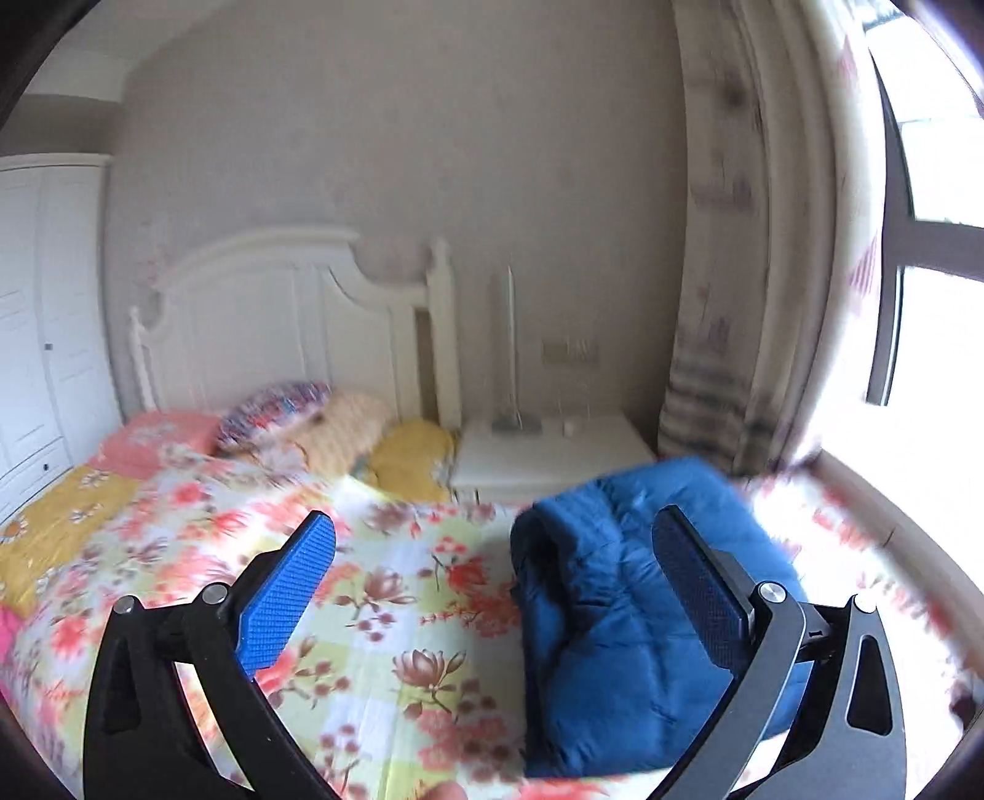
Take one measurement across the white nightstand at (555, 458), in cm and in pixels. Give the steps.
True span: about 50.9 cm
Endpoints: (455, 464), (652, 454)
Span in the image = sqrt((652 - 455)^2 + (464 - 454)^2) = 197 px
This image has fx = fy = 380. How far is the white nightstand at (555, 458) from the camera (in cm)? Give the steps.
Depth = focal length * true span / span in the image = 380 * 50.9 / 197 = 98.2 cm
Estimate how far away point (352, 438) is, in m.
0.932
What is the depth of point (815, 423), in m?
0.458
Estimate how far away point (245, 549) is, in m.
0.351
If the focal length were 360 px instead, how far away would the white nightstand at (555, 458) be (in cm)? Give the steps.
Depth = focal length * true span / span in the image = 360 * 50.9 / 197 = 93.0 cm
